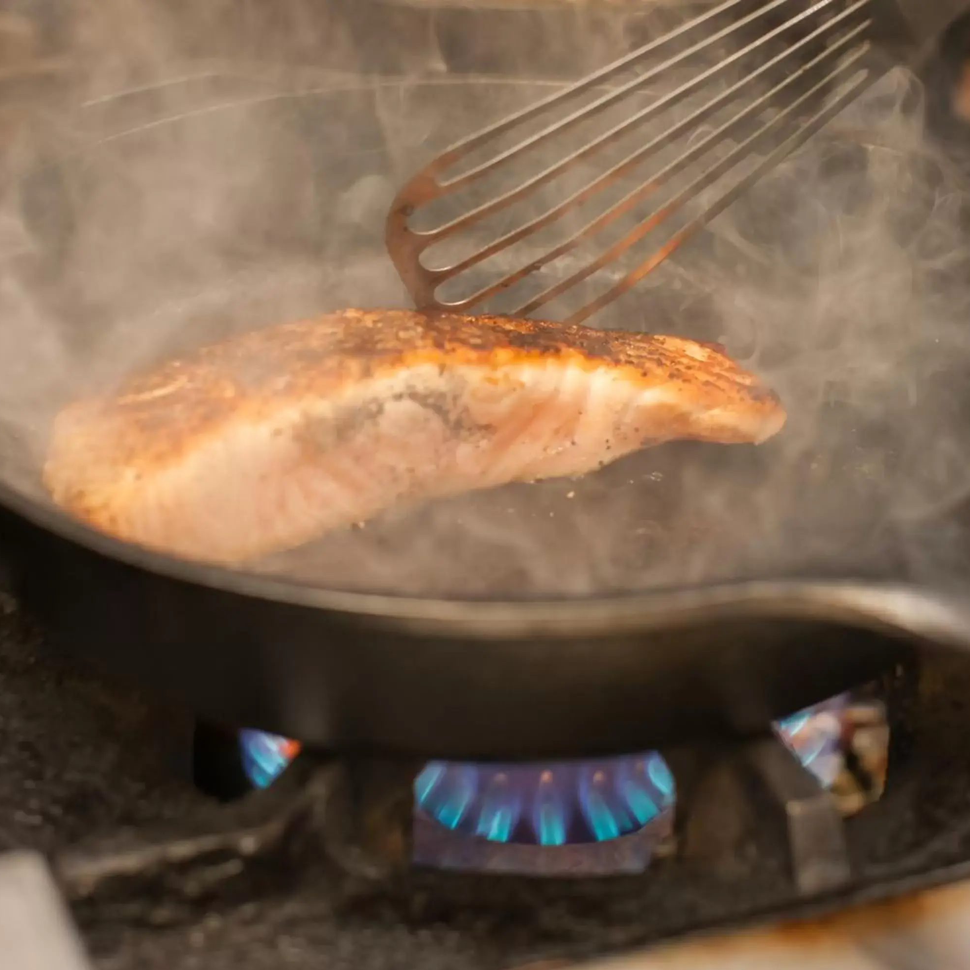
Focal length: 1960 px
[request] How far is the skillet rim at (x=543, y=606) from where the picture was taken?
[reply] 15.6 in
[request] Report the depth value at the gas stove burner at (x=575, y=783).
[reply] 18.4 in
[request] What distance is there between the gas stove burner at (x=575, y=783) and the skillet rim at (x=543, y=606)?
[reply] 3.4 in
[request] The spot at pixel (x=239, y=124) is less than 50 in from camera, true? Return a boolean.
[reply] True
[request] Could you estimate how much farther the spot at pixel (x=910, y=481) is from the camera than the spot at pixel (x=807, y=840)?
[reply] 4.7 in
